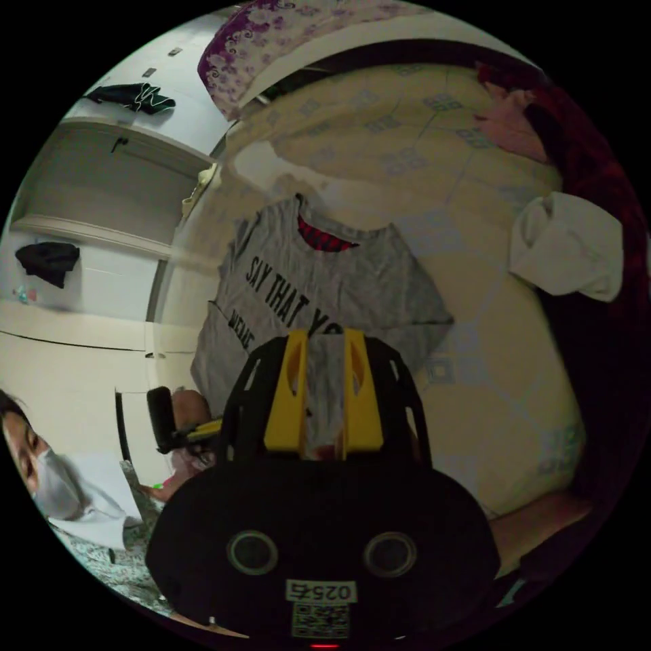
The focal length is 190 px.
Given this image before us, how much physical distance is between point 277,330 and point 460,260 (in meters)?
0.295

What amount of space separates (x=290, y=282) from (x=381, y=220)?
0.180m

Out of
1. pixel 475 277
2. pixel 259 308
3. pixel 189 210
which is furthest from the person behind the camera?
pixel 189 210

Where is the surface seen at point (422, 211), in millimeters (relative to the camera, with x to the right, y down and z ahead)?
(129, -160, 212)

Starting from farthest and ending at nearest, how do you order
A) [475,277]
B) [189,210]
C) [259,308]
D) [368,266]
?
[189,210], [259,308], [368,266], [475,277]

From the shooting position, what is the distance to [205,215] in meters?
0.790

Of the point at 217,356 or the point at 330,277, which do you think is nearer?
the point at 330,277

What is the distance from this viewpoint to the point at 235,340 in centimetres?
40.1

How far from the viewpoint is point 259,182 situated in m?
0.466

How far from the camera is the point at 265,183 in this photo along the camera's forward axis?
44.3 cm

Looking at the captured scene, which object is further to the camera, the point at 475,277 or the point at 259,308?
the point at 259,308

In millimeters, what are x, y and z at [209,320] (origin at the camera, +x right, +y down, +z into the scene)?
(-340, -30, 494)

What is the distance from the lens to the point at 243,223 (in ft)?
1.470

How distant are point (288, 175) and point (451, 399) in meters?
0.555

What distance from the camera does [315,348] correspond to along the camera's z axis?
281 mm

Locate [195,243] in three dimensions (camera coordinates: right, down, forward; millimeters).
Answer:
(-680, -453, 798)

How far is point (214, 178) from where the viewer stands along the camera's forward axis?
0.880 metres

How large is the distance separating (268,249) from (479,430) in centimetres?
46.3

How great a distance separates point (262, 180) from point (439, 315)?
23.76 inches

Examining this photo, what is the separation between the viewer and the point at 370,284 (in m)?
0.245

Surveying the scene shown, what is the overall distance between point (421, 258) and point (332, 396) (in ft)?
0.708

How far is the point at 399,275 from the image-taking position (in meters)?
0.222

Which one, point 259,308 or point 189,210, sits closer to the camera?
point 259,308
